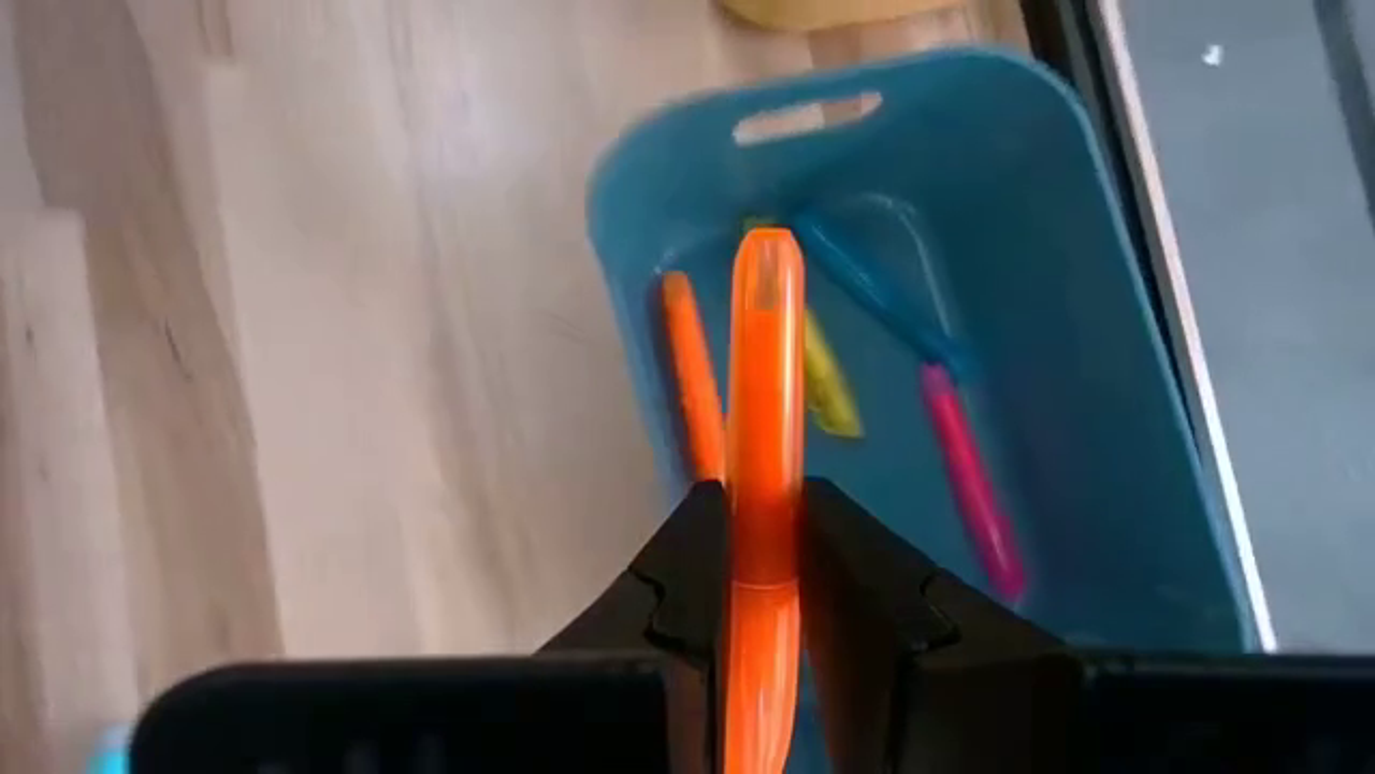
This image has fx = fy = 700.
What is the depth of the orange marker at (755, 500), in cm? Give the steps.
Actual size ≈ 1.0 cm
Edges: (728, 500), (803, 501)
Size in pixels = √((803 − 728)² + (501 − 500)²) = 75 px
Distance = focal length × actual size ÷ size in pixels = 700 × 1.0 ÷ 75 = 9.3 cm
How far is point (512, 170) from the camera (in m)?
0.255
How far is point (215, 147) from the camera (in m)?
0.242
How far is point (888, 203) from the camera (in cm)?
26.4
